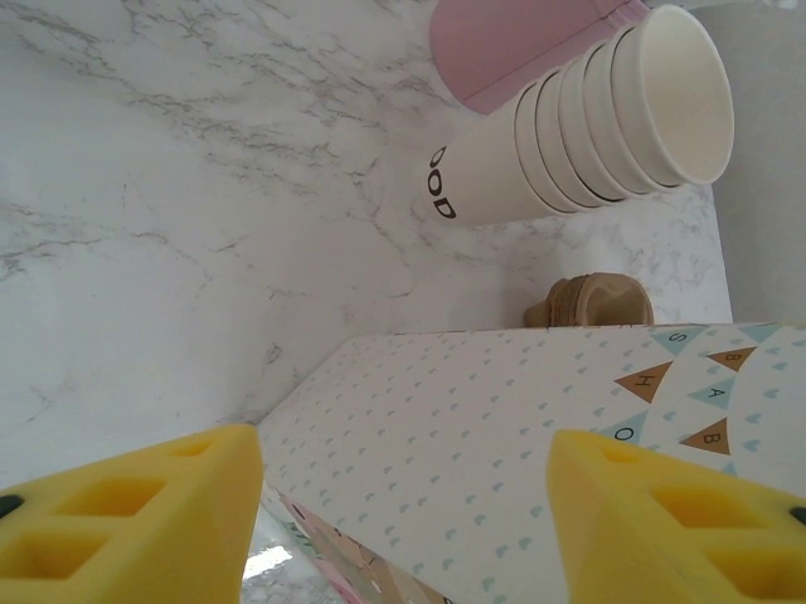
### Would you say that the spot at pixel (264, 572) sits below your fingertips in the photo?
yes

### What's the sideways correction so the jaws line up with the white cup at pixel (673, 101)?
right: 0.125 m

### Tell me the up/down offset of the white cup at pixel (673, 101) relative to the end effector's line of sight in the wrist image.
up: 0.043 m

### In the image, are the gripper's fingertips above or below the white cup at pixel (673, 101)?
below

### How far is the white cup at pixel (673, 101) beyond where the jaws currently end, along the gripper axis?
0.182 m

